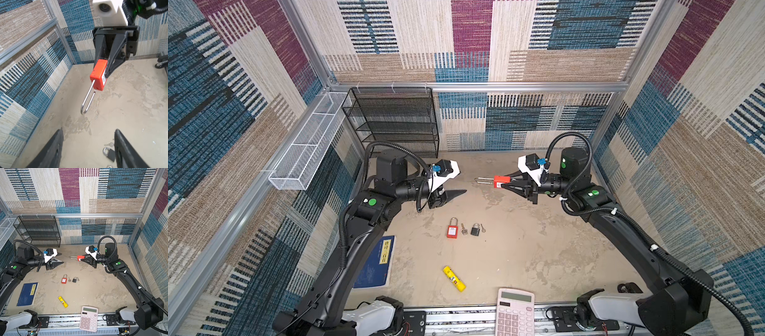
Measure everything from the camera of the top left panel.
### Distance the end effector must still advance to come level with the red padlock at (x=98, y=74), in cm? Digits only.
9.3

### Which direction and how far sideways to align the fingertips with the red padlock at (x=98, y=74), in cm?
right 1.9

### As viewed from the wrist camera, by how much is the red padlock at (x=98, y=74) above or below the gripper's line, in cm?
up 2.3

